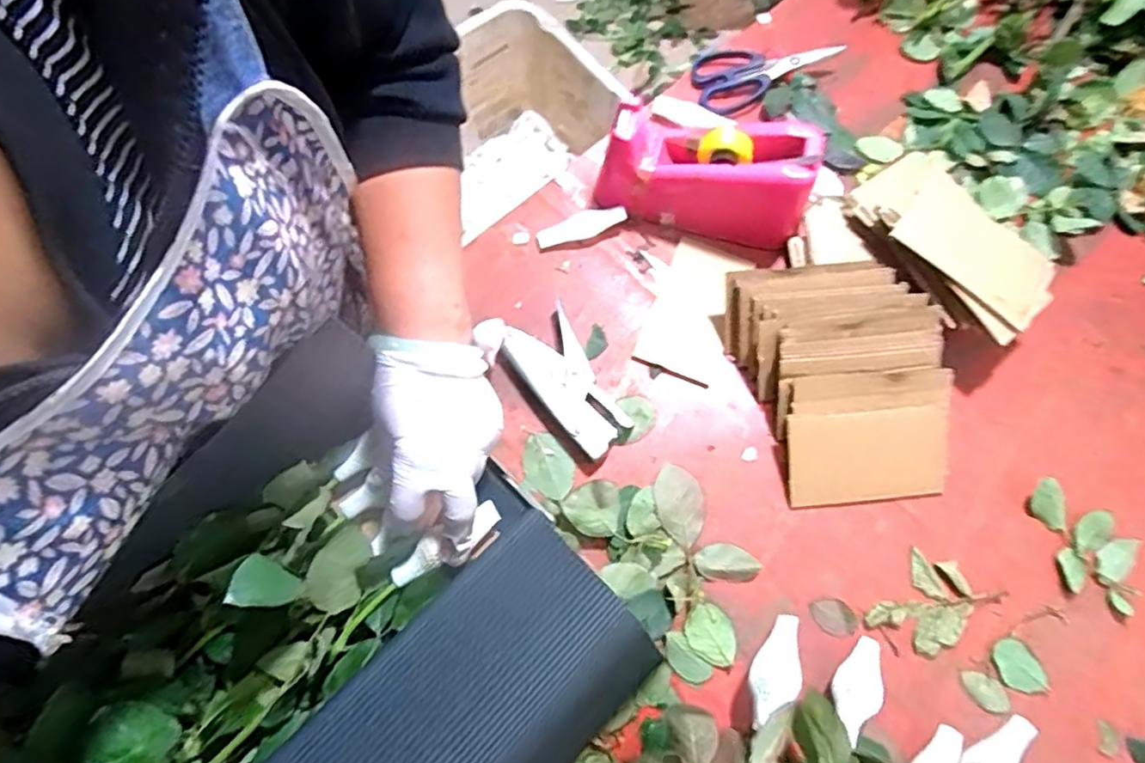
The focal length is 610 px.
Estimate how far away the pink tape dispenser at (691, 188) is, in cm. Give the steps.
Opposite edges: (606, 148), (811, 193)
True size ≈ 20.3 cm
Size in pixels = sqrt((811 - 606)^2 + (193 - 148)^2) = 210 px
Distance = focal length * true size / size in pixels = 610 * 20.3 / 210 = 59.0 cm
